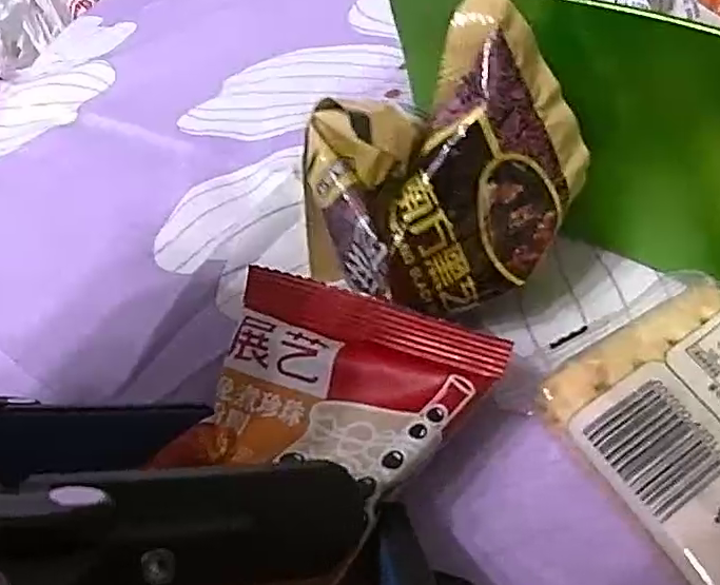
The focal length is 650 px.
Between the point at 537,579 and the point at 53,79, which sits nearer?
the point at 537,579

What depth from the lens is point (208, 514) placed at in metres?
0.080

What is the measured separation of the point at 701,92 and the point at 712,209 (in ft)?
0.096

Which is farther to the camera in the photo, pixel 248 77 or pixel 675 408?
pixel 248 77

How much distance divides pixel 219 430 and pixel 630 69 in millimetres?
119

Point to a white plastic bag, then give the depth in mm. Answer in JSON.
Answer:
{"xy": [6, 21], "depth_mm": 631}

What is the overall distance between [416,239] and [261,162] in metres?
0.109

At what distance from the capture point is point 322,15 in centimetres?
30.3

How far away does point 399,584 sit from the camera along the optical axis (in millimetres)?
90

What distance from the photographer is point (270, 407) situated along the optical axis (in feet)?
0.439

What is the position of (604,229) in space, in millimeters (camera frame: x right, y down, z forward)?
(64, -17, 161)

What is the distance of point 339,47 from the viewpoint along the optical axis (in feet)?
0.906

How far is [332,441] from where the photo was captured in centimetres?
12.3

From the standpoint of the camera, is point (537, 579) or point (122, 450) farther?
point (122, 450)

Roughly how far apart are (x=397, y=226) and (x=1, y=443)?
9.4 cm

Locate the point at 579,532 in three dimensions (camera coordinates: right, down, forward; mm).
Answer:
(44, 45, 114)

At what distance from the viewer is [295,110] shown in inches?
9.69

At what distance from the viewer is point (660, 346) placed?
12.5cm
